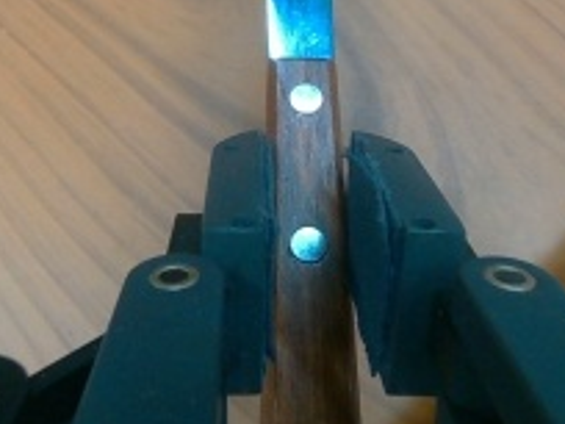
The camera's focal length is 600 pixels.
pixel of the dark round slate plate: dark round slate plate not found
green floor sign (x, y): no green floor sign visible
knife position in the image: 300,181
